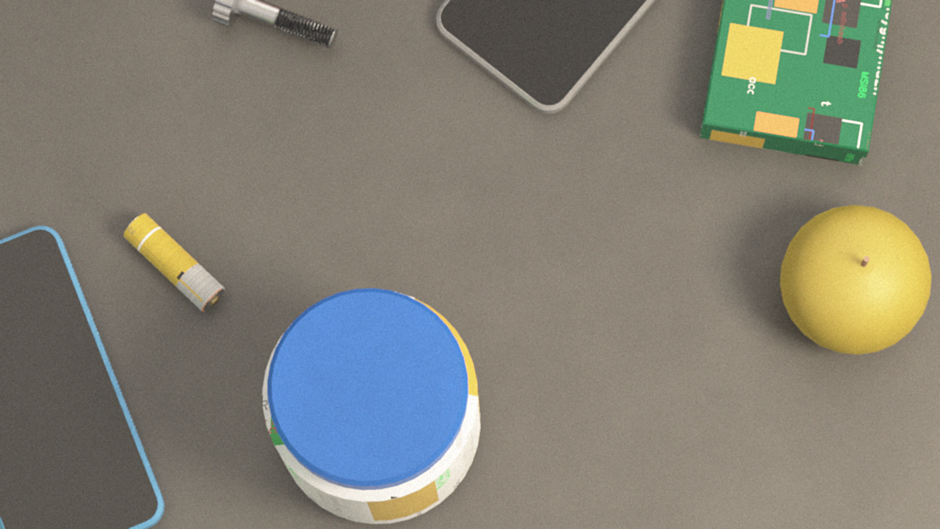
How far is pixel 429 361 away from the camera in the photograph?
1118mm

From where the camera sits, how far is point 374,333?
1121mm

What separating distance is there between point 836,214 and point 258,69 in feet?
0.887

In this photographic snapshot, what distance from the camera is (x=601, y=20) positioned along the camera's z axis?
124.2 cm

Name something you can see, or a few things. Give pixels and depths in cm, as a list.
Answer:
- bolt [274, 19]: 123.7 cm
- battery [174, 262]: 121.4 cm

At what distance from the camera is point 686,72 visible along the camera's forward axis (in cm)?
124.4

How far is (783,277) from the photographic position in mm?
1185

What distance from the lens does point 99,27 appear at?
1.254 meters

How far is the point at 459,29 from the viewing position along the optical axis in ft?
4.075

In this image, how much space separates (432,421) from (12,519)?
20.7 cm

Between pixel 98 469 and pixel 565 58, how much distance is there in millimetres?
277

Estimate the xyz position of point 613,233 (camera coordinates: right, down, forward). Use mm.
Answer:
(64, -14, 1228)

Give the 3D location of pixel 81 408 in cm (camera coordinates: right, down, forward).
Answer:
(-17.0, 6.3, 120.7)

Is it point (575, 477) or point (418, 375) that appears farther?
point (575, 477)

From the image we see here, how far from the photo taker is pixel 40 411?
47.50 inches

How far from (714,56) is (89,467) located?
32.9 centimetres
